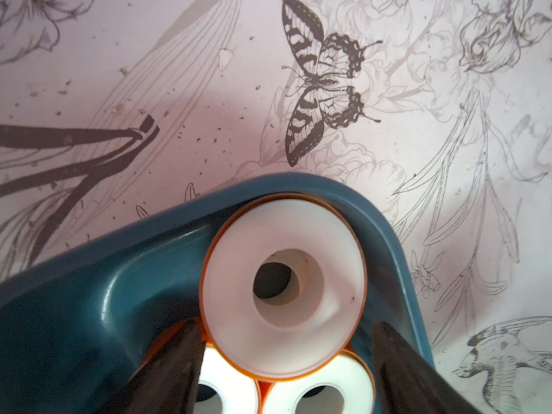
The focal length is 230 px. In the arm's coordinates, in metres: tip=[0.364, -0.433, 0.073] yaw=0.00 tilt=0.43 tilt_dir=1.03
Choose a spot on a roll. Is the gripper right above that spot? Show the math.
Roll: at (344, 383)
Spot straight below the gripper: (269, 279)
Offset right in the image ≈ 0.038 m
Offset up in the image ≈ -0.049 m
Image right, in the arm's axes = (cos(yaw), sin(yaw)) = (cos(0.00), sin(0.00)) = (1.000, 0.000)
Image up, in the arm's axes = (-sin(yaw), cos(yaw)) = (0.000, 1.000)
Move = offset right · image right + offset up · image up = 0.038 · (1.000, 0.000) + (-0.049) · (0.000, 1.000) = (0.038, -0.049) m
Target = tip + move = (0.364, -0.433) + (0.038, -0.049) = (0.402, -0.482) m
Distance to move = √(0.038² + (-0.049)²) = 0.062 m
Lined up (within 0.02 m)? 0.062 ≥ 0.02, so no
